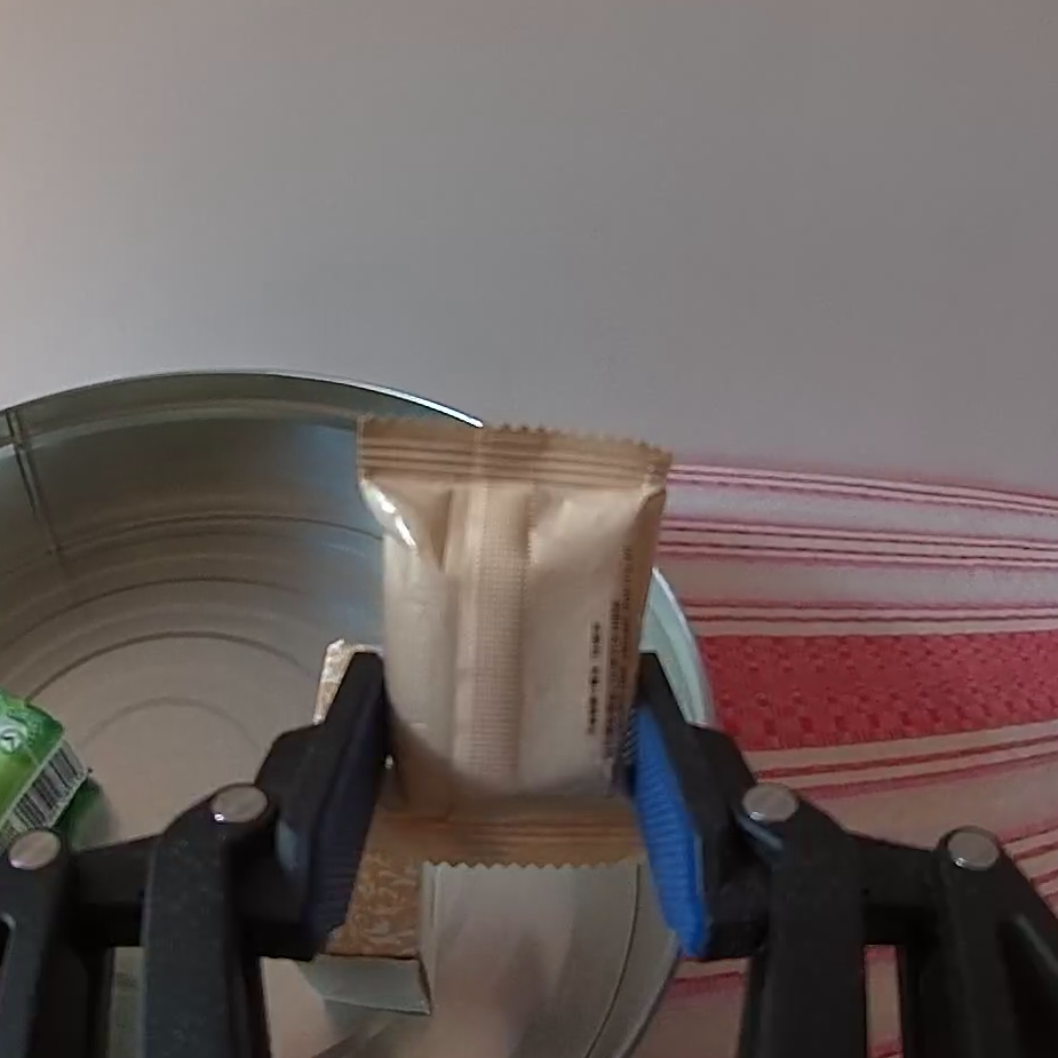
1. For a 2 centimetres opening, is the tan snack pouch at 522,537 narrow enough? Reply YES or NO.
NO
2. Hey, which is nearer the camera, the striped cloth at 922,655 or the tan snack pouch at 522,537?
tan snack pouch
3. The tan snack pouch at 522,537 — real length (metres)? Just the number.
0.061
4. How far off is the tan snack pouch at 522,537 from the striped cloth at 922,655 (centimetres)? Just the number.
21.0
